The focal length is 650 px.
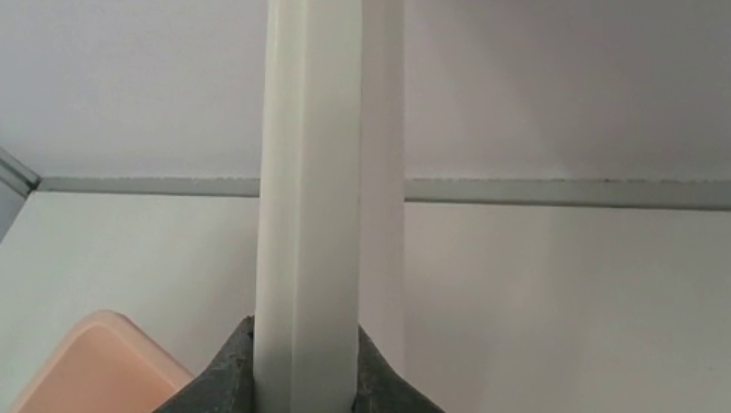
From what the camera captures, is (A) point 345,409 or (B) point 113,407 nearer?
(A) point 345,409

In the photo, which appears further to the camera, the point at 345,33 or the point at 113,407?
the point at 113,407

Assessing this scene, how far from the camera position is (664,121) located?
0.43m

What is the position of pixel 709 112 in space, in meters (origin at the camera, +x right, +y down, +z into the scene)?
(0.207, -0.056, 0.415)

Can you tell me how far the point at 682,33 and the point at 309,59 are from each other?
0.33 m

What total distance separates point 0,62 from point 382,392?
67.9 cm

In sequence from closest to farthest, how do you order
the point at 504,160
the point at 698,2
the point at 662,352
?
the point at 698,2
the point at 662,352
the point at 504,160

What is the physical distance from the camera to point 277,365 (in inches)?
3.87

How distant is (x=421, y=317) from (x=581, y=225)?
0.13m

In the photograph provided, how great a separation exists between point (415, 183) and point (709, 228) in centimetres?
22.5

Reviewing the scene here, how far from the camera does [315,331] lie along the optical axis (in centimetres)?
9.9

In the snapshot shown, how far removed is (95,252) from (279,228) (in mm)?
669

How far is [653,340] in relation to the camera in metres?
0.41

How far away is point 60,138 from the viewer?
2.450ft

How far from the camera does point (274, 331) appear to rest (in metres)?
0.10

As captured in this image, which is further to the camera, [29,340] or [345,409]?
[29,340]

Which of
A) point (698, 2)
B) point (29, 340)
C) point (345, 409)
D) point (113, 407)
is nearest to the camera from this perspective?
point (345, 409)

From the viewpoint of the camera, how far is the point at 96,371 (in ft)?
1.40

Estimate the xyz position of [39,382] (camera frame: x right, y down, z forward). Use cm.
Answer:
(-21.6, 11.6, 40.1)

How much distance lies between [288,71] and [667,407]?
1.182 ft

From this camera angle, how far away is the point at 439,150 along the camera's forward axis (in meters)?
0.53

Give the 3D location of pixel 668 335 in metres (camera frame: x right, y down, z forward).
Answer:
(0.185, 0.080, 0.408)

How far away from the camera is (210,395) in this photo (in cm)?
9.4
